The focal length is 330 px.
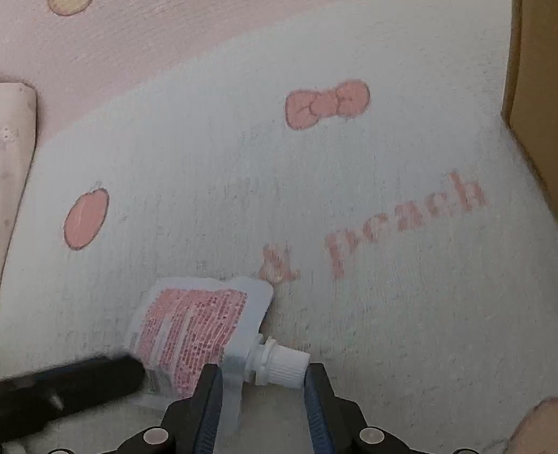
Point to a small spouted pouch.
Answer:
(200,331)

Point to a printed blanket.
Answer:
(393,299)

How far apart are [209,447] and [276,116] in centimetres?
16.4

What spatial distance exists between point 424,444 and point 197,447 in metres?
0.08

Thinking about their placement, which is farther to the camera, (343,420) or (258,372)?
(258,372)

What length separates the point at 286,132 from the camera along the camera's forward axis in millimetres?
174

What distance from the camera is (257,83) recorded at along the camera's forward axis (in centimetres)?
20.0

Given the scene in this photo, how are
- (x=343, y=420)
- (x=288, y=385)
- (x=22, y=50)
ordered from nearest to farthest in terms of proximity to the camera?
(x=343, y=420) < (x=288, y=385) < (x=22, y=50)

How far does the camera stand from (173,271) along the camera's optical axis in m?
0.15

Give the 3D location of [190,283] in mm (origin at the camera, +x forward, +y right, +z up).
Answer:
(144, -40, -25)

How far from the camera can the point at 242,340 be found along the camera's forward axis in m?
0.12

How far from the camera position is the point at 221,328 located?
12.5 cm

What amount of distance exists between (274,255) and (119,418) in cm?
11.3

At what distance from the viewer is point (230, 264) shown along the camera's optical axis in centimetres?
14.3

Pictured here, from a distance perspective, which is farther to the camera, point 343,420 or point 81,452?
point 81,452

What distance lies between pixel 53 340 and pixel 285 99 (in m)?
0.20

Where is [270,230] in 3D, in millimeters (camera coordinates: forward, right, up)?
(149, -4, -2)

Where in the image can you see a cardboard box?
(553, 149)

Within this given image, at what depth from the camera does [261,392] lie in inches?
4.68

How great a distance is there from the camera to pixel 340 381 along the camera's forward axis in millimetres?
114
